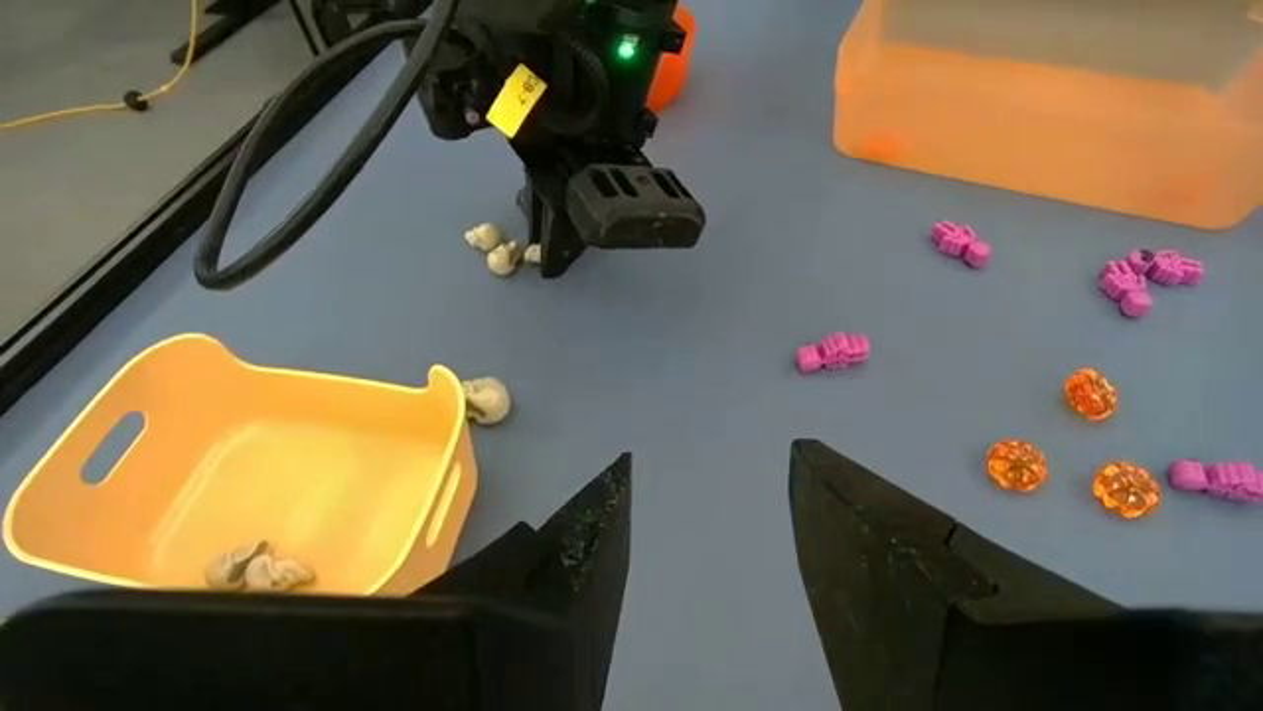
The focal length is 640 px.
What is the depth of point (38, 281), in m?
1.688
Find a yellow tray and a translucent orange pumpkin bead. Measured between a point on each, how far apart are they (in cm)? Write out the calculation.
Yellow tray: at (318, 463), depth: about 29.8 cm
Translucent orange pumpkin bead: at (1015, 457), depth: about 27.8 cm
Gap across the image: about 31.5 cm
Depth gap = 29.8 - 27.8 = 2.0 cm
Total distance = sqrt(gap across the image^2 + depth gap^2) = sqrt(31.5^2 + 2.0^2) = 31.6 cm
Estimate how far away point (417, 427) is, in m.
0.290
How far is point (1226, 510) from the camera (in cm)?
26.5
